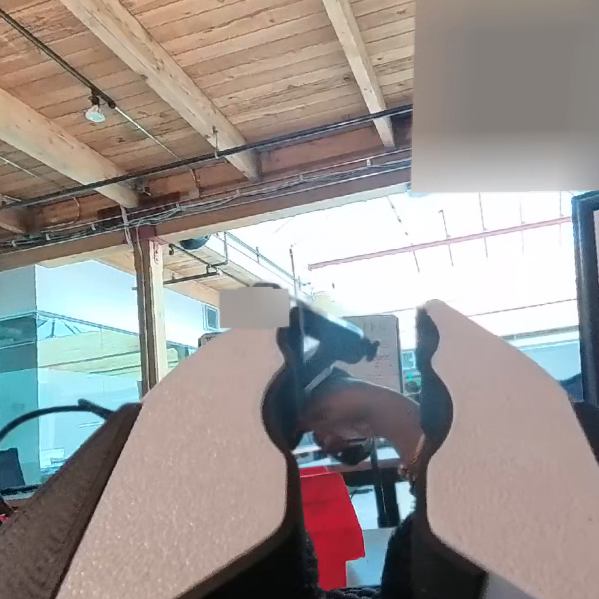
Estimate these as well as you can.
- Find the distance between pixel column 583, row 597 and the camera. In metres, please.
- 0.057 m.
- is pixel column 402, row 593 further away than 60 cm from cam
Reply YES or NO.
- NO.
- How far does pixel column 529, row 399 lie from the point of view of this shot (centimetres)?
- 8.8 cm.
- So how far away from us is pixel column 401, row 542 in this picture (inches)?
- 11.7 in.
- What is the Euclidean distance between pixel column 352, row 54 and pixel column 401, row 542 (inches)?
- 144.7 in.
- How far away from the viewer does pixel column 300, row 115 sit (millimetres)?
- 4700 mm.
